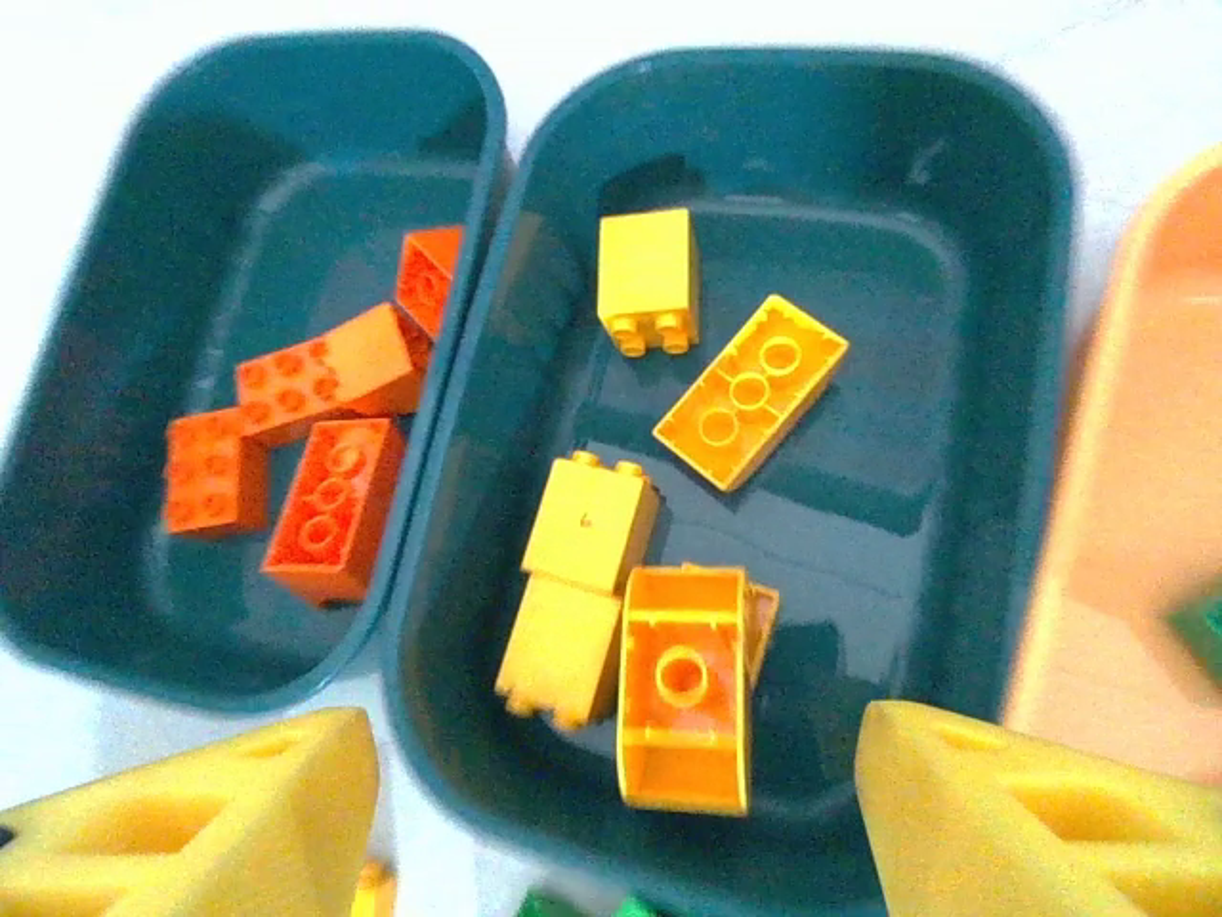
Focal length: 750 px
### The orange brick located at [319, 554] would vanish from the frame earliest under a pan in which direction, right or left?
right

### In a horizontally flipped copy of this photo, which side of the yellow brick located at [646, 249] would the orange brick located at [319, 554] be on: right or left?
right

